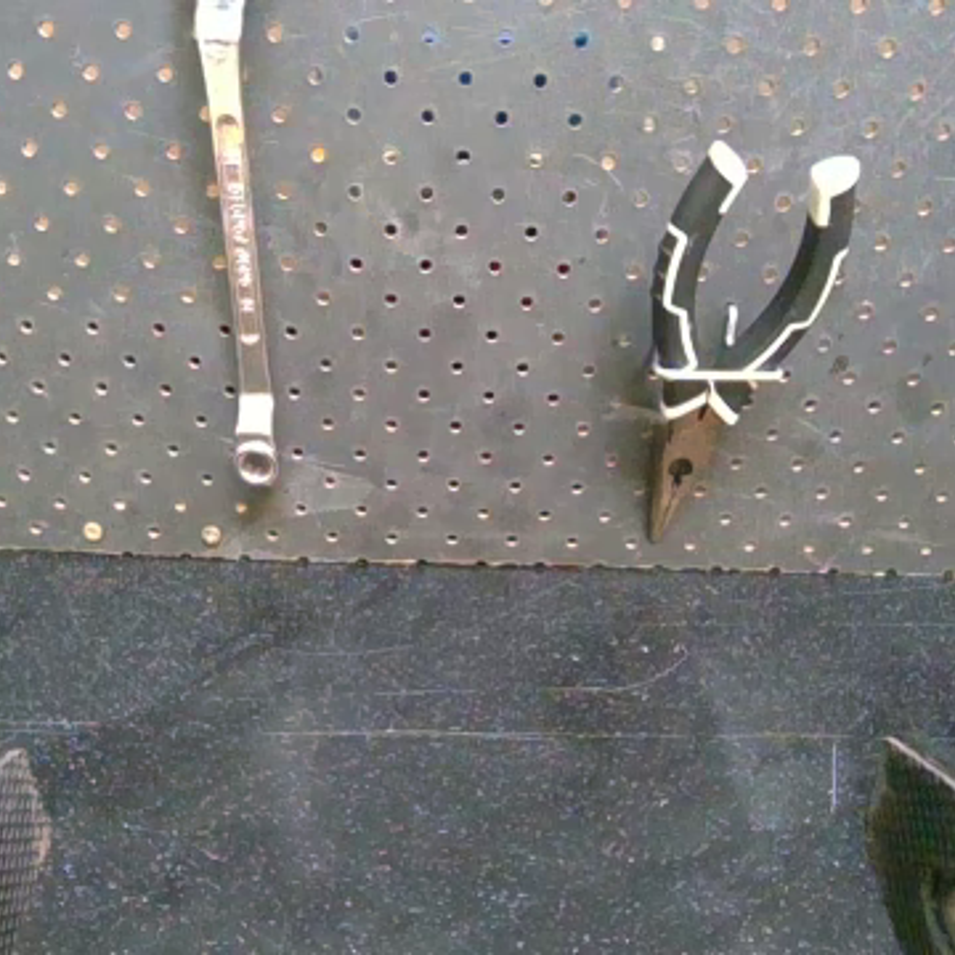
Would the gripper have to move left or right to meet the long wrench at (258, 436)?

left

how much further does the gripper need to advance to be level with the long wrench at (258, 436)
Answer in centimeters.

~23.3 centimeters

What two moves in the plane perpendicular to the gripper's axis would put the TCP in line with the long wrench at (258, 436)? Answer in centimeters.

8.3 centimeters to the left, 6.1 centimeters down

